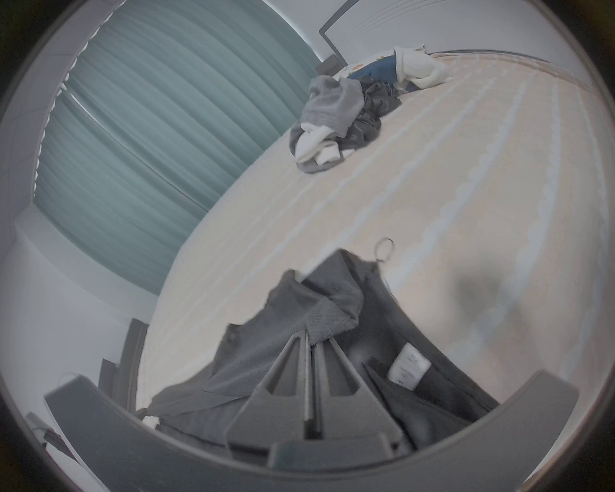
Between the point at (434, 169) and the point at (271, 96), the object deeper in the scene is the point at (271, 96).
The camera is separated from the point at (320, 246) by 200 mm.
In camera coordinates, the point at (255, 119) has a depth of 1146 mm.
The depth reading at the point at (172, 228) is 1451 mm.
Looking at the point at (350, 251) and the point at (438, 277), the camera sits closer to the point at (438, 277).
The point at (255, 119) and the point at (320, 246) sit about 1483 mm from each other.
